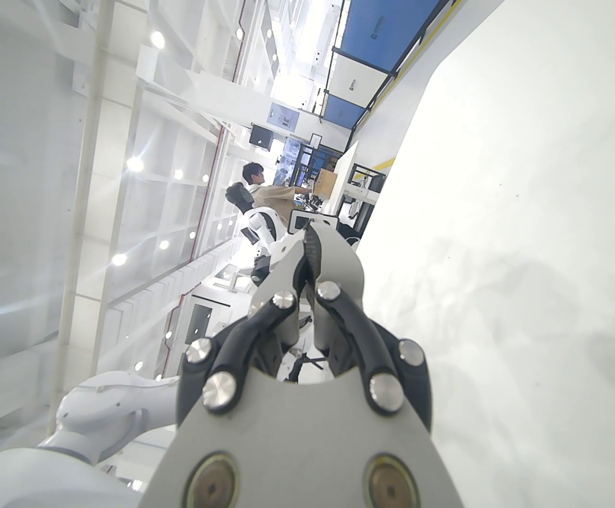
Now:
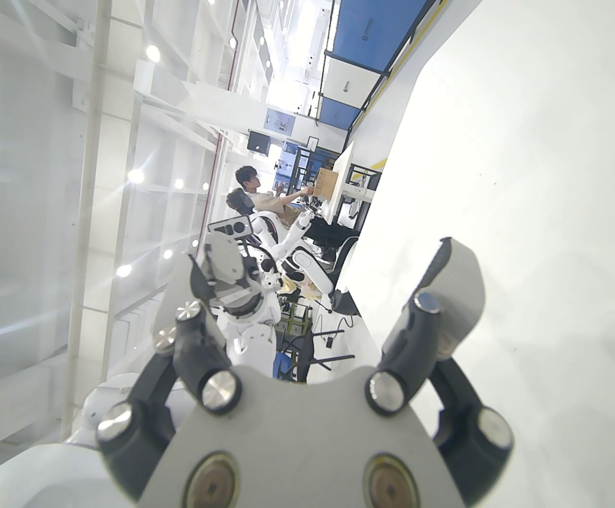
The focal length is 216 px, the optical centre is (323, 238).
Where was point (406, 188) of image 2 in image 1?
[413, 193]
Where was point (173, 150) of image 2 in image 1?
[174, 140]
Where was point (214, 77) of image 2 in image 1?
[219, 68]
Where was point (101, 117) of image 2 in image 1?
[101, 102]
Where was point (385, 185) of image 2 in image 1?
[390, 188]
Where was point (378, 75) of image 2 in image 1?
[385, 75]
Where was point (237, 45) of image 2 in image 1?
[244, 37]
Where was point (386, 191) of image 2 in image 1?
[391, 194]
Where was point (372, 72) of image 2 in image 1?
[379, 72]
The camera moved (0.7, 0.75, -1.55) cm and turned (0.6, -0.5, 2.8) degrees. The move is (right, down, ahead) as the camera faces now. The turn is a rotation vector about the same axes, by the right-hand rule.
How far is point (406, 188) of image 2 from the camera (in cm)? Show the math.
In image 1: (413, 193)
Lens distortion: small
Without the rotation = (413, 193) rotated by (-0.6, 0.5, -2.8) degrees = (413, 191)
Shift in x = 413 - 406 = 7 px, too small to triangulate
Depth by eye ≈ 41.1 cm
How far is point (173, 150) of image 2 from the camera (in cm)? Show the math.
In image 1: (174, 140)
Lens distortion: small
Without the rotation = (174, 140) rotated by (-0.6, 0.5, -2.8) degrees = (173, 151)
Shift in y = 151 - 150 = 1 px, too small to triangulate
Depth by eye ≈ 371.3 cm
